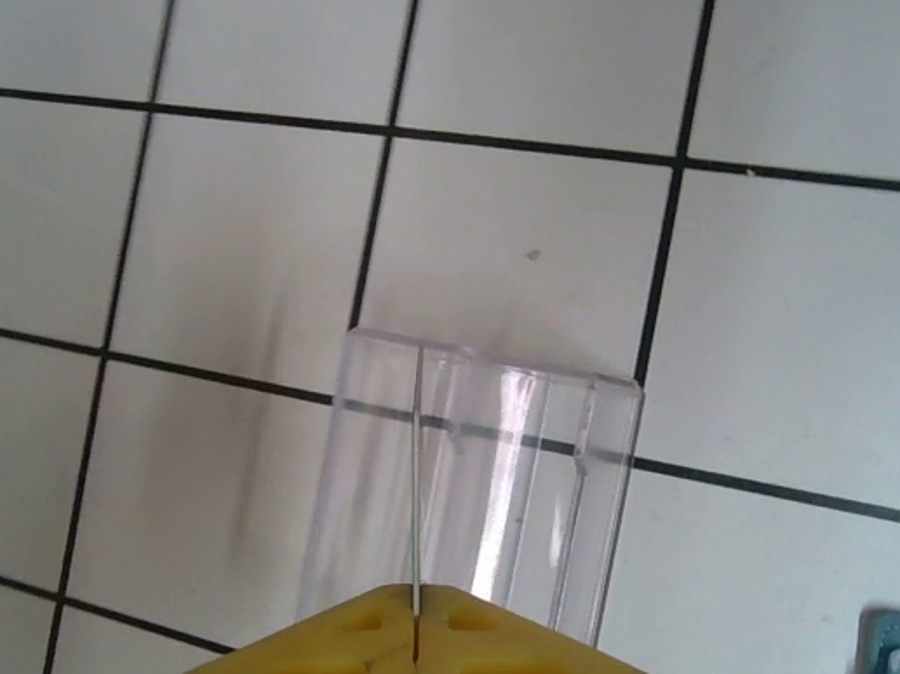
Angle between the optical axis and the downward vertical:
11°
